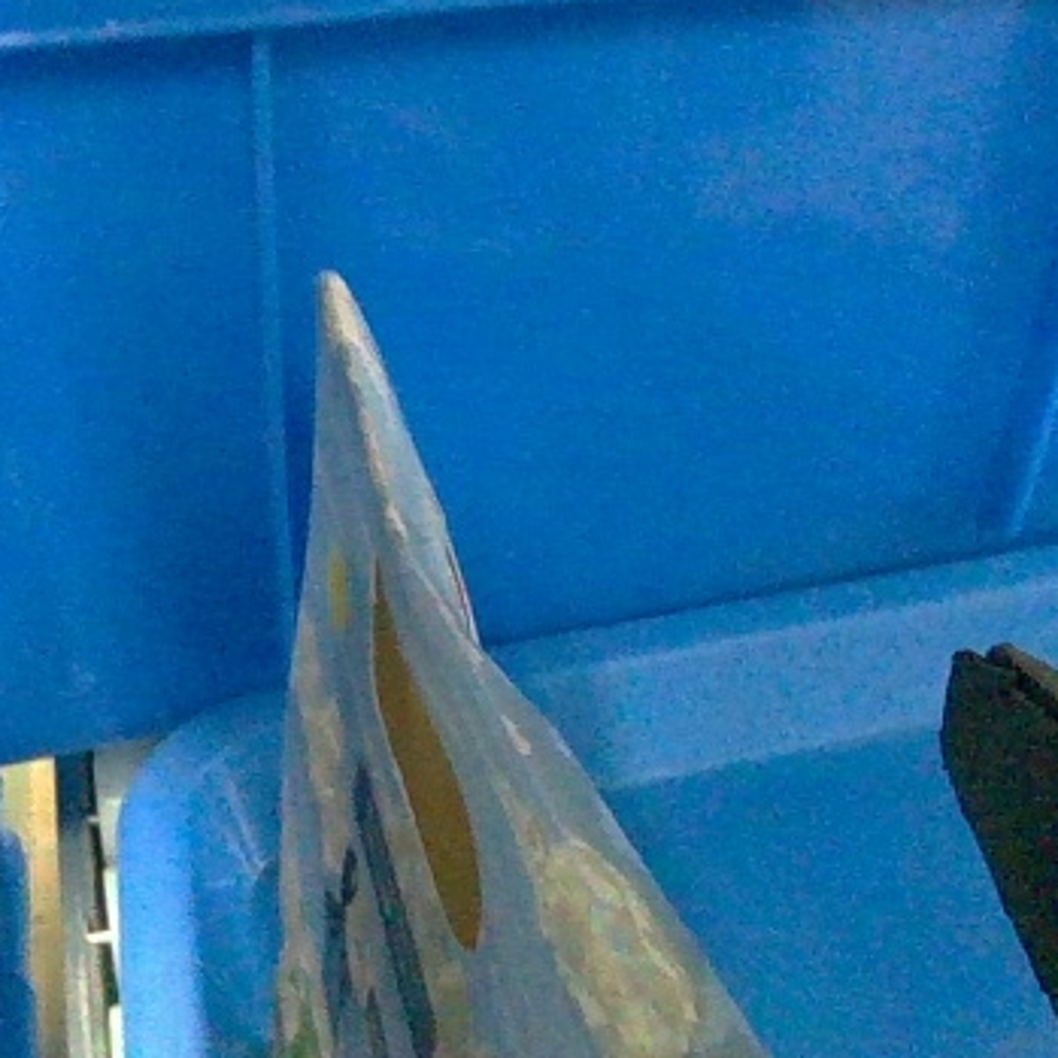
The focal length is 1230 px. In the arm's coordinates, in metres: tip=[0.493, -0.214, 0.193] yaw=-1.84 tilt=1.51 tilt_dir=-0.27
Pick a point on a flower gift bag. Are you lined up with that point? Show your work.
Flower gift bag: pixel (425, 917)
Going straight down, the gripper lands at: (460, 718)
Gap right in the picture ~ -0.002 m
Gap up in the picture ~ 0.000 m
Picture right, in the arm's axes = (cos(yaw), sin(yaw)) = (cos(-1.84), sin(-1.84)) = (-0.266, -0.964)
Picture up, in the arm's axes = (-sin(yaw), cos(yaw)) = (0.964, -0.266)
Move = gap right * picture right + gap up * picture up = -0.002 * (-0.266, -0.964) + 0.000 * (0.964, -0.266) = (0.001, 0.002) m
Target = tip + move = (0.493, -0.214) + (0.001, 0.002) = (0.494, -0.212) m
Length of the move = sqrt(0.001**2 + 0.002**2) = 0.002 m
Lined up (within 0.02 m)? 0.002 < 0.02, so yes
